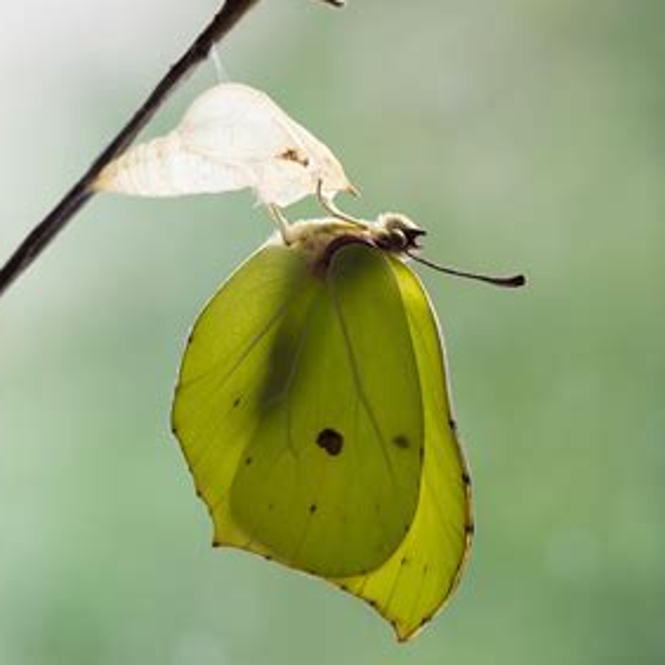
i need the depth for the surface at (354, 359)
I need it in millimeters. Roughly is fine. Spell it out. Answer: Two hundred sixteen millimetres
For the log: distance between the white chrysalis shell at (229, 154) and the surface at (293, 496)? I need it in millimeters. Roughly is fine. Spell it out. Answer: Thirty-seven millimetres
Tell me if the white chrysalis shell is nearer to the camera than 300 millimetres. True or false? Answer: True
